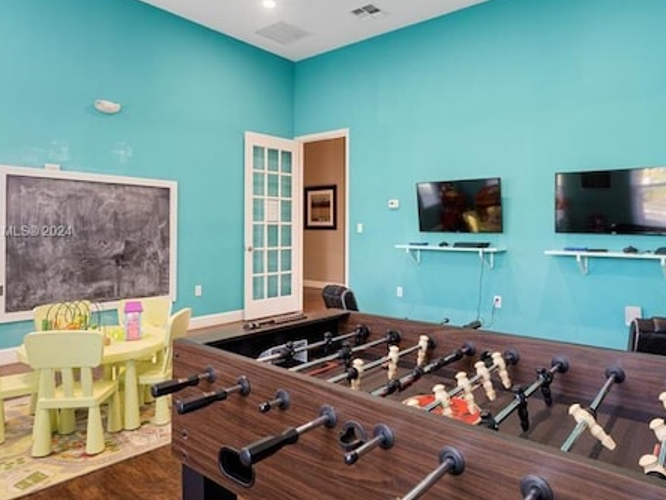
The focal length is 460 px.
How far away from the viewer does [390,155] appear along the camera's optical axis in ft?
17.6

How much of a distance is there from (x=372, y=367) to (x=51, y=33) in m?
4.52

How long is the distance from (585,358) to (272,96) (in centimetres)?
560

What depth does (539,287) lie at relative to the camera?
419 cm

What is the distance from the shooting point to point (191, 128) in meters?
5.30

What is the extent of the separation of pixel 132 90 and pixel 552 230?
14.5 feet

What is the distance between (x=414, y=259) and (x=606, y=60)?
8.71 ft

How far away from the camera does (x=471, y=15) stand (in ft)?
15.1

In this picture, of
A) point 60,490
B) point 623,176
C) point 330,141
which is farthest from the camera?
point 330,141

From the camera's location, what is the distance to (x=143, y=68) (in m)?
4.86

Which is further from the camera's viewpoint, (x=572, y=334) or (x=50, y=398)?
(x=572, y=334)

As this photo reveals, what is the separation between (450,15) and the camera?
4.78 meters

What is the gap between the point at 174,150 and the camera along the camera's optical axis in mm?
5160

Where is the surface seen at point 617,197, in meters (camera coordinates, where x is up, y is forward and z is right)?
(0.44, 3.66, 2.37)

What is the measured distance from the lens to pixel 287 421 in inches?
42.7

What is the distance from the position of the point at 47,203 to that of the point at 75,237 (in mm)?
396

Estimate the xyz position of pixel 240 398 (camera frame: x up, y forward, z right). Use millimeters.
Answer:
(-377, 1192, -232)

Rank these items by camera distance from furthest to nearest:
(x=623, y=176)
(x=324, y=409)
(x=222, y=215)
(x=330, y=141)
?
(x=330, y=141)
(x=222, y=215)
(x=623, y=176)
(x=324, y=409)

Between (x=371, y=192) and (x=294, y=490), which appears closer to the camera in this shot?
(x=294, y=490)

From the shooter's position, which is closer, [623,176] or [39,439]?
[39,439]

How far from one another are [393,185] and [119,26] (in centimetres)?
332

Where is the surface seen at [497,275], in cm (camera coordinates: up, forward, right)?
(-25, 449, 165)

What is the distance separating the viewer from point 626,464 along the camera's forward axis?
3.05ft
